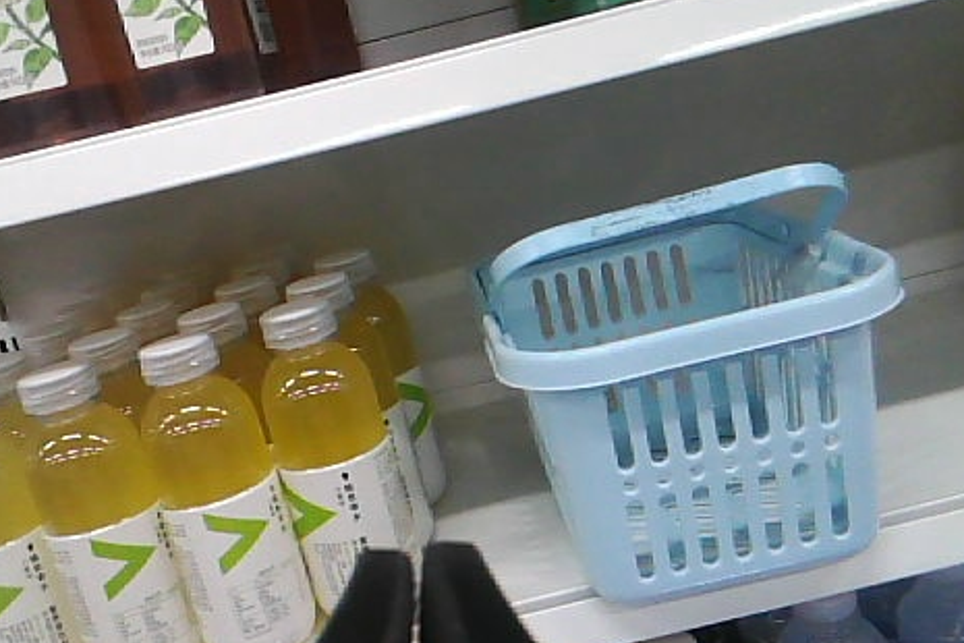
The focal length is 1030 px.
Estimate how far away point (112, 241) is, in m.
0.84
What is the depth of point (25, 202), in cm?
47.7
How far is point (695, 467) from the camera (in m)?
0.51
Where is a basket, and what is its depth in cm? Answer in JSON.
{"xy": [710, 467], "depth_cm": 50.3}
